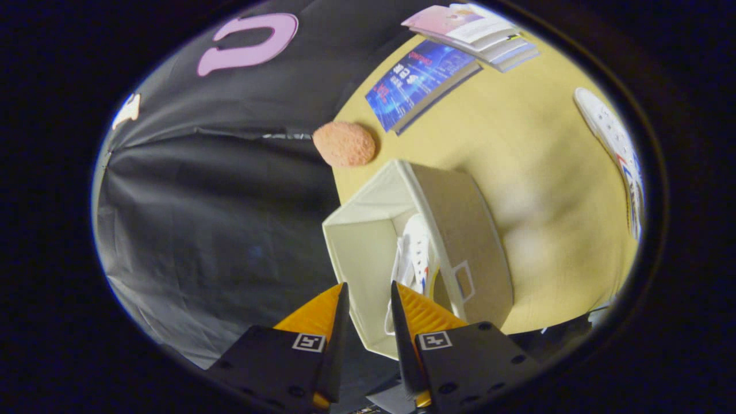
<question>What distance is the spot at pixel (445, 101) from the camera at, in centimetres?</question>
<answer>27.1 cm</answer>
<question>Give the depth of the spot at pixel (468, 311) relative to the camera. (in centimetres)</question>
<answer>13.3 cm</answer>
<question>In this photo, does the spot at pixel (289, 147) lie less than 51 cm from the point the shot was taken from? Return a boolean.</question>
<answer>false</answer>
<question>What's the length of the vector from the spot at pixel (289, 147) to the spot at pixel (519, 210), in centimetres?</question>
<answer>78.7 cm</answer>
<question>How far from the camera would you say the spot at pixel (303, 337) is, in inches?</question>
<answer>2.5 in</answer>
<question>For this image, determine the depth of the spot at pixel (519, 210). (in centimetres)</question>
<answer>21.3 cm</answer>
